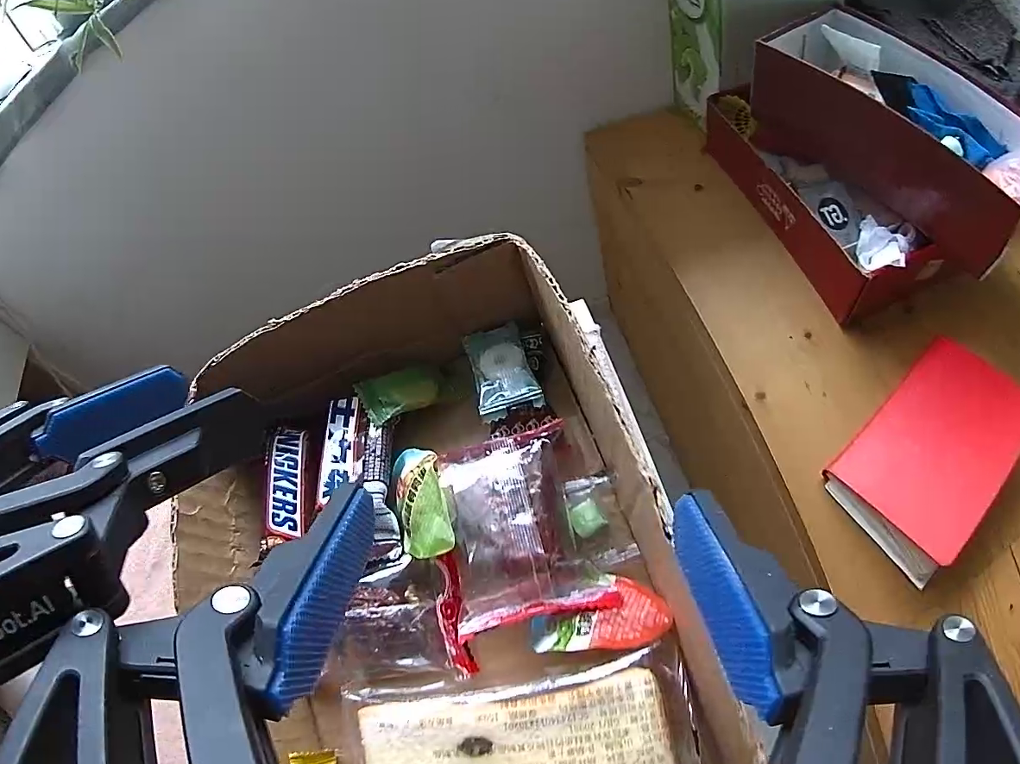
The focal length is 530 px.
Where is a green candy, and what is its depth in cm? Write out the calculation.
Position in the image: (400, 391)
Edge pixels: (363, 407), (442, 374)
Size in pixels = √((442 − 363)² + (407 − 374)²) = 86 px
Physical size ≈ 3.8 cm
Depth = focal length × physical size / size in pixels = 530 × 3.8 / 86 = 23.4 cm
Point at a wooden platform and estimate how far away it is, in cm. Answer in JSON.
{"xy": [776, 348], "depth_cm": 47.9}
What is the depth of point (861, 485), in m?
0.370
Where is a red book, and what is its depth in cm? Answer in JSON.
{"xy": [940, 452], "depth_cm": 35.0}
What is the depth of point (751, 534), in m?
0.539
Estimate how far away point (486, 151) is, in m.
0.671
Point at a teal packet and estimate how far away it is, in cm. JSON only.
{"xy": [504, 366], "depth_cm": 22.0}
